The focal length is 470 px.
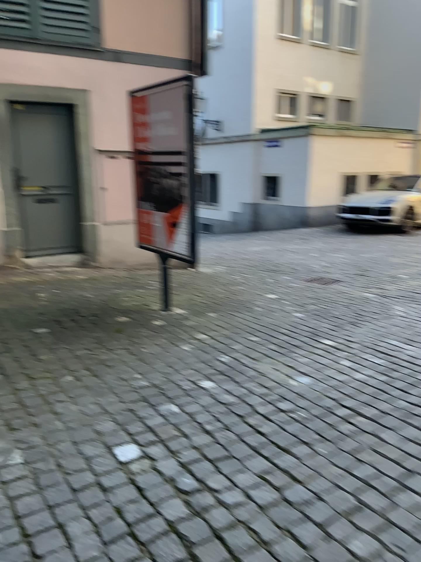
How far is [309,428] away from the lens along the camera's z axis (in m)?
2.26

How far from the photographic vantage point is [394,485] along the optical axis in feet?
6.03

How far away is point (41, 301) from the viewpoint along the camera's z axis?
13.9 feet

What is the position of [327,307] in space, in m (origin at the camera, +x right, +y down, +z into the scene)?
(1.12, 0.31, 4.46)

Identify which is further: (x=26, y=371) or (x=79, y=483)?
(x=26, y=371)

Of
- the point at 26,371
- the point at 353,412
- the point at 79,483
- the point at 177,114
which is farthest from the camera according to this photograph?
the point at 177,114

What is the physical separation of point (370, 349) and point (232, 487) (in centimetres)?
191

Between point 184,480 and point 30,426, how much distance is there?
813mm

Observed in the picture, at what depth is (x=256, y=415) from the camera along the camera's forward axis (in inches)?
93.0

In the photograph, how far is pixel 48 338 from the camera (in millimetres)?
3314

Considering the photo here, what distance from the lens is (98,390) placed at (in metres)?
2.54

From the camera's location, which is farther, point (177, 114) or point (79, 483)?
point (177, 114)

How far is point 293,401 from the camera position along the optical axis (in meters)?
2.52

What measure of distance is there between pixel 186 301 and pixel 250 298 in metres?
0.67

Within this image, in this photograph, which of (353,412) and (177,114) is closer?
(353,412)

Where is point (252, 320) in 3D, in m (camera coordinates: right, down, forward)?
(0.36, 0.39, 3.96)

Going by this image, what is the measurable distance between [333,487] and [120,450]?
89cm

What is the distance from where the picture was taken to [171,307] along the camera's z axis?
423 cm

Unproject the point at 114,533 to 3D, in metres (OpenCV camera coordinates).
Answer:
(-0.32, 0.87, 1.56)

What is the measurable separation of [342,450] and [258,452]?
1.24ft

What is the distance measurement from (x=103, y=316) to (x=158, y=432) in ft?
6.08

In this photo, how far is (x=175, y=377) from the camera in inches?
108

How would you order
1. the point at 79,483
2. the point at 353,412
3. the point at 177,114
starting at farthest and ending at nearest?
the point at 177,114, the point at 353,412, the point at 79,483
